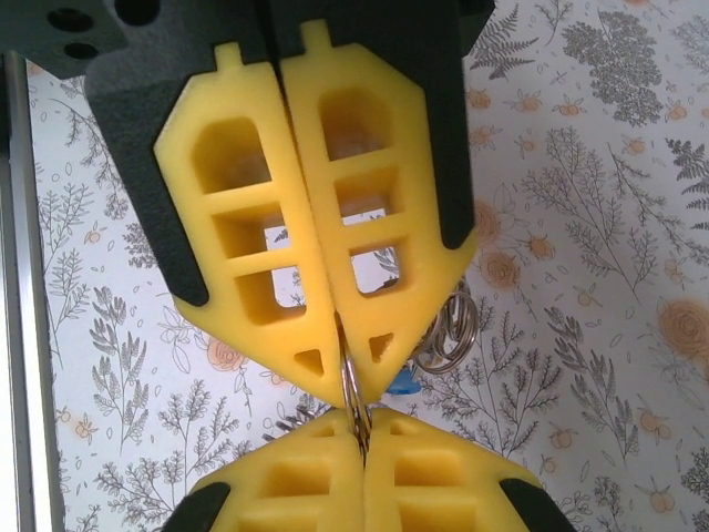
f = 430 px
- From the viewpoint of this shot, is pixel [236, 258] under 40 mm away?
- nope
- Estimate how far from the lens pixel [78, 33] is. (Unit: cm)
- 7.3 cm
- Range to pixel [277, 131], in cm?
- 6.5 cm
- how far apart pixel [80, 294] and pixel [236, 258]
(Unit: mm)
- 286 mm
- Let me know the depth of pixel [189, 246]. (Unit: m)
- 0.070 m
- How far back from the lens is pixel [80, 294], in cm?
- 29.8 cm
